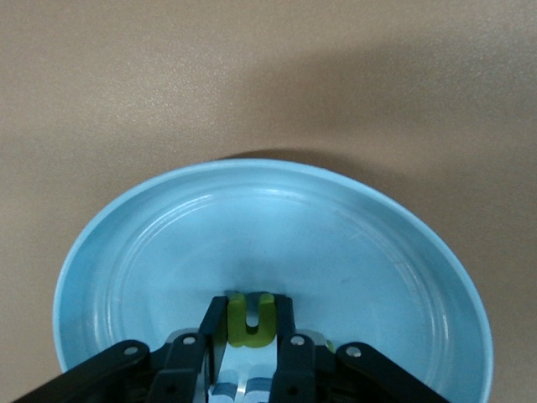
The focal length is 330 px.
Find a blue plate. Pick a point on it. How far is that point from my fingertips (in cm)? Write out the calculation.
Where the fingertips would meet: pixel (250, 328), depth ≈ 16.4 cm
Blue plate: pixel (204, 231), depth ≈ 15.4 cm
Forward = object depth - fingertip depth = 15.4 - 16.4 = -1.0 cm
Right of the fingertips ≈ -2.1 cm
Down from the fingertips ≈ -5.0 cm
Distance = sqrt(forward^2 + right^2 + down^2) = sqrt((-1.0)^2 + (-2.1)^2 + (-5.0)^2) = 5.5 cm
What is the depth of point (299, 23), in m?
0.128
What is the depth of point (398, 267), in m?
0.145
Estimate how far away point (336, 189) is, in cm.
12.5
